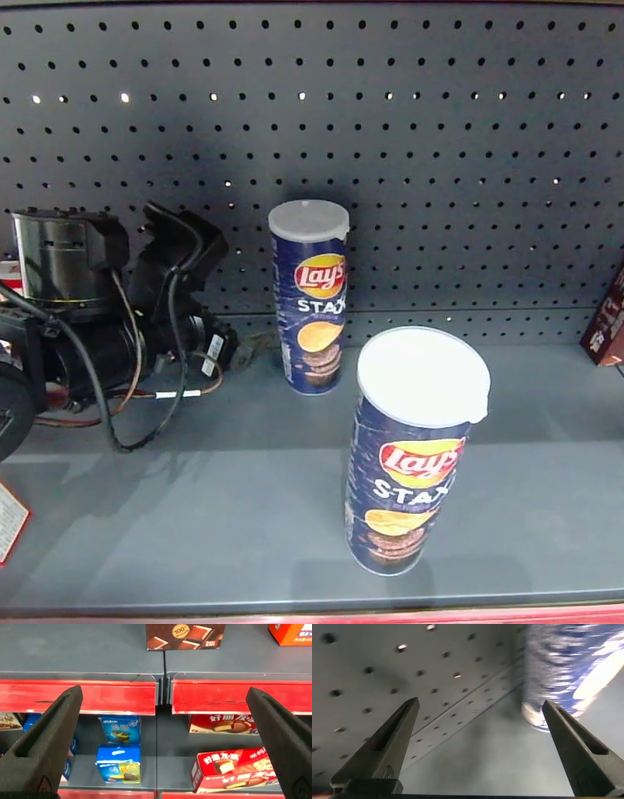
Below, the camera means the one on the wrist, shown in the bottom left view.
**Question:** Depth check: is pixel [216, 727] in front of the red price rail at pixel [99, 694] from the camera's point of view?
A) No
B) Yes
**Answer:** A

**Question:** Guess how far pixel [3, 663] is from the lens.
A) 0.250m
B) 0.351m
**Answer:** A

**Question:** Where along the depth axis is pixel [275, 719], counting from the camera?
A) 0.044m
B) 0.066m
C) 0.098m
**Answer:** C

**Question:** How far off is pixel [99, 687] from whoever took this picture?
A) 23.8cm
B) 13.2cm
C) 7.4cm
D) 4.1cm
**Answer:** A

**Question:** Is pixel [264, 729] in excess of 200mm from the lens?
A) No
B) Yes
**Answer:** A

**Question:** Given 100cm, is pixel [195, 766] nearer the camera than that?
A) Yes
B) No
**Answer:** A

